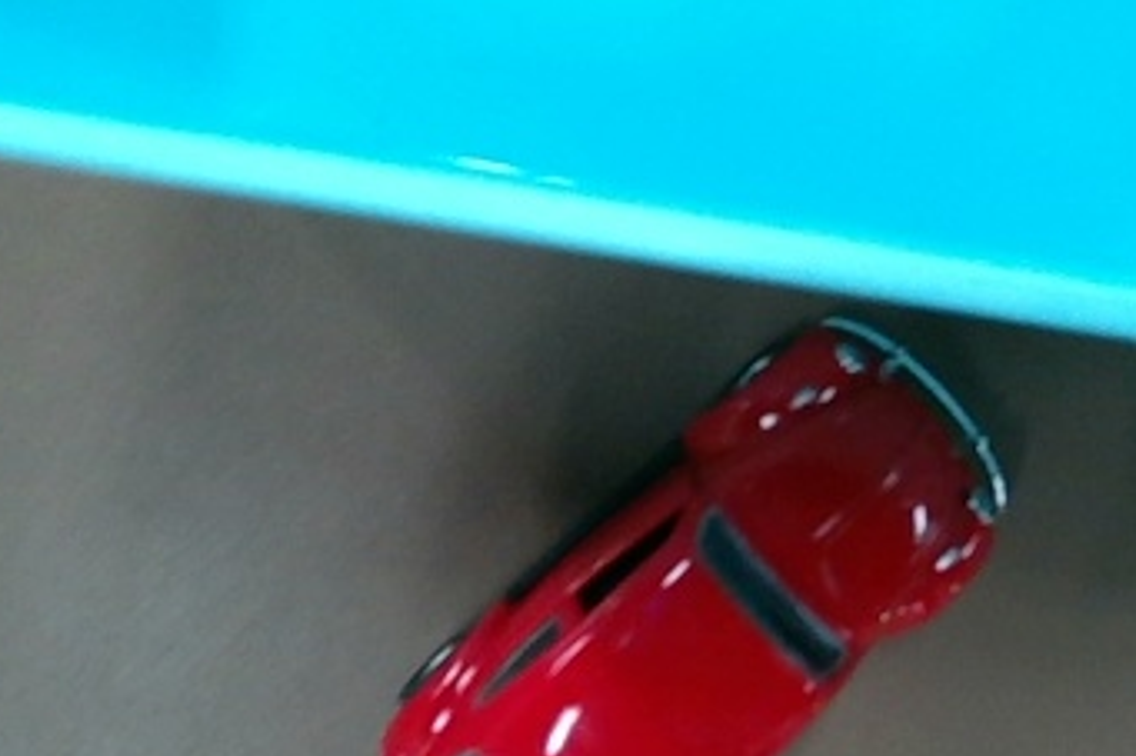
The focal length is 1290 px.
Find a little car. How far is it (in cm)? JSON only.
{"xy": [824, 504], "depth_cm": 19.7}
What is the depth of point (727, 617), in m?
0.19
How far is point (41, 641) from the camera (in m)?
0.21
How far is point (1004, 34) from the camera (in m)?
0.21
